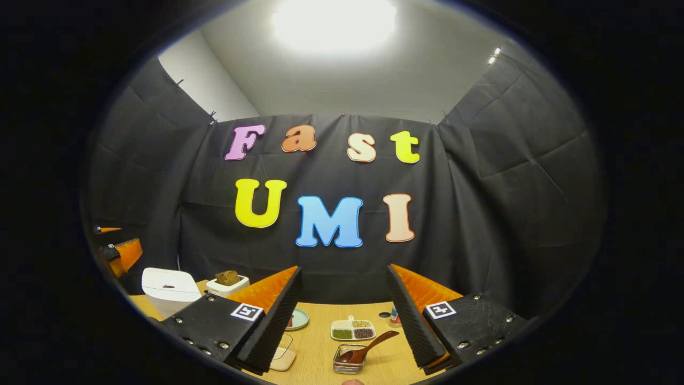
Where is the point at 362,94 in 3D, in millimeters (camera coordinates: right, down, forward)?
(273, -1657, 2107)

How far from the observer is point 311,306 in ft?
2.103

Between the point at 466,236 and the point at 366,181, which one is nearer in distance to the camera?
the point at 466,236

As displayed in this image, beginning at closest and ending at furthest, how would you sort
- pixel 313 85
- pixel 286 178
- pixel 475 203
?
pixel 475 203 → pixel 286 178 → pixel 313 85

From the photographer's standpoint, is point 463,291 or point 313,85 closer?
point 463,291

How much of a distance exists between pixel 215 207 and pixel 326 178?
0.745 metres

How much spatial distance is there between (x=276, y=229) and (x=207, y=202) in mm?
548

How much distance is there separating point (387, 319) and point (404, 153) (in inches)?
42.48

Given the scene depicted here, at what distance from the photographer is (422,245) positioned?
86.4 cm

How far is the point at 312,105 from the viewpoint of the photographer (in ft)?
7.997

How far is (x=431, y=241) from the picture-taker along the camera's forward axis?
83.4 cm

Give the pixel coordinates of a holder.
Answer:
[350, 361]

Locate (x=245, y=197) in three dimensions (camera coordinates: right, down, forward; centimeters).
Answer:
(-58.1, 1.6, 90.2)

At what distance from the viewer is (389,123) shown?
1.200m

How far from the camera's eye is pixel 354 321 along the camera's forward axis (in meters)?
0.496

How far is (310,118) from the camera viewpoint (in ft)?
3.766

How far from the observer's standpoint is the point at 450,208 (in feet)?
2.793

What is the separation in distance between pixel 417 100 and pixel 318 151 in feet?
6.657
